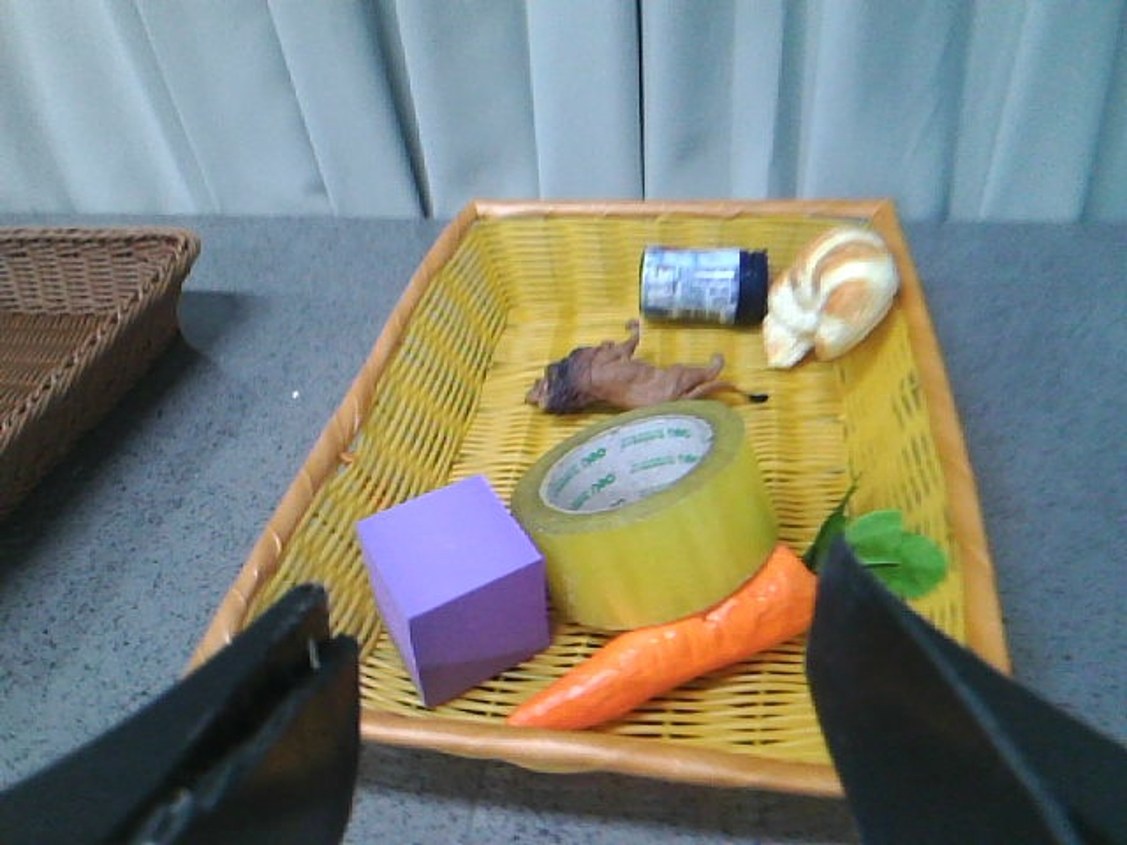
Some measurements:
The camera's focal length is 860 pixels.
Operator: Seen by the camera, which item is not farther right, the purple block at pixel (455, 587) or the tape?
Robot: the purple block
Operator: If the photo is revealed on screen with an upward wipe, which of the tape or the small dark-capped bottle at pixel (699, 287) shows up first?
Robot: the tape
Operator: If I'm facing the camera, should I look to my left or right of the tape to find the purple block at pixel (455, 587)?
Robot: right
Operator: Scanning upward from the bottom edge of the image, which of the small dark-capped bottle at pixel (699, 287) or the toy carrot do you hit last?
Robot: the small dark-capped bottle
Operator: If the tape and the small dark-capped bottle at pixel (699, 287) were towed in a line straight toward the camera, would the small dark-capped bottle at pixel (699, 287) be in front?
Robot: no
